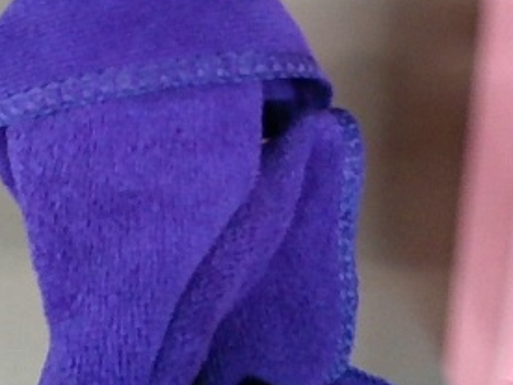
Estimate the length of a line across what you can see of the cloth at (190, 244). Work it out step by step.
Physical size: about 7.5 cm
Opposite edges: (39, 288), (357, 196)
Apparent size = sqrt((357 - 39)^2 + (288 - 196)^2) = 331 px
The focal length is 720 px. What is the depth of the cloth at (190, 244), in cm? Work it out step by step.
Depth = focal length * physical size / apparent size = 720 * 7.5 / 331 = 16.3 cm
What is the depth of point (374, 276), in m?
0.43
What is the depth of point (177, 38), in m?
0.17
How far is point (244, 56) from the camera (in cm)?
16.3
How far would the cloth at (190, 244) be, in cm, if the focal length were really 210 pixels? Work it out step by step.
Depth = focal length * physical size / apparent size = 210 * 7.5 / 331 = 4.8 cm
